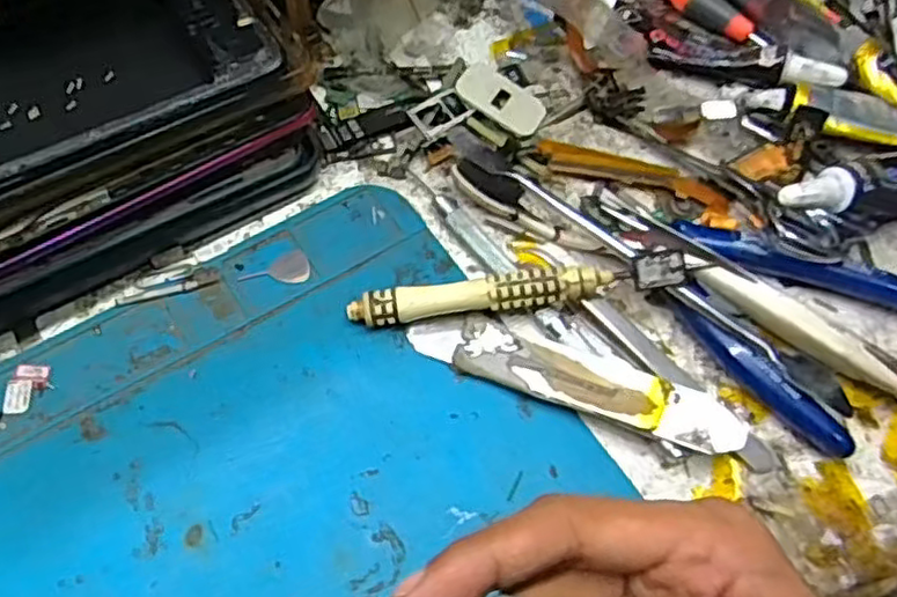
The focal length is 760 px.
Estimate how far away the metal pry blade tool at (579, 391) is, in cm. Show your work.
Edges: (411, 330), (744, 447)
Actual span across the view ≈ 12.3 cm
Span in the image = sqrt((744 - 411)^2 + (447 - 330)^2) = 353 px
Distance = focal length * actual span / span in the image = 760 * 12.3 / 353 = 26.5 cm
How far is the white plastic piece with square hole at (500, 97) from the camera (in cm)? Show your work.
Edges: (461, 74), (540, 127)
Actual span across the view ≈ 4.1 cm
Span in the image = sqrt((540 - 461)^2 + (127 - 74)^2) = 95 px
Distance = focal length * actual span / span in the image = 760 * 4.1 / 95 = 32.8 cm
